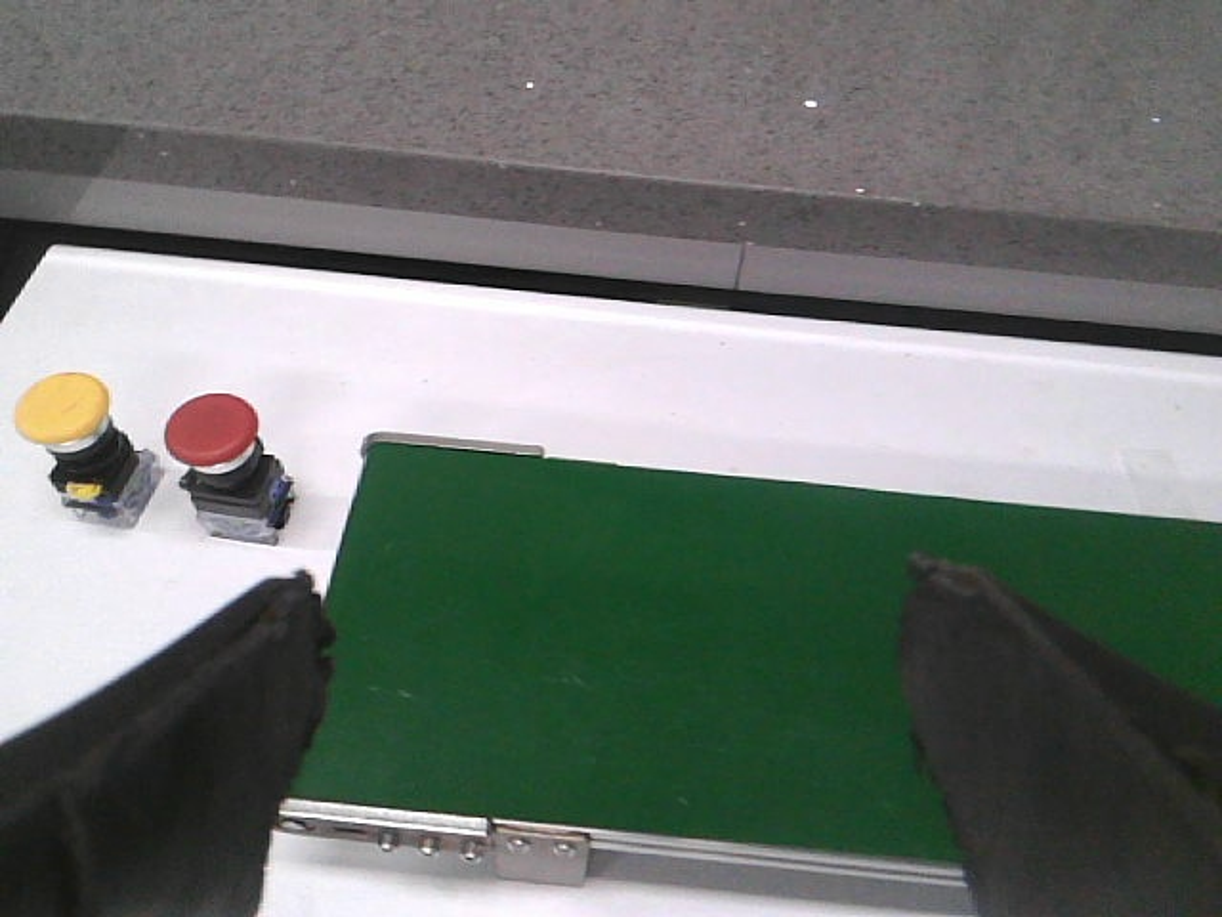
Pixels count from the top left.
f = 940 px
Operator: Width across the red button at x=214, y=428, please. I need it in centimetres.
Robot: Probably around 3.7 cm.
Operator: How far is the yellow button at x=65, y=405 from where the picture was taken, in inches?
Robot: The yellow button at x=65, y=405 sits about 16.1 in away.
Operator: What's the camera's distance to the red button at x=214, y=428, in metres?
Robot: It's about 0.405 m away.
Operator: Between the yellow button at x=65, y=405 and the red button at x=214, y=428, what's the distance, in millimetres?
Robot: Straight line: 66 mm.
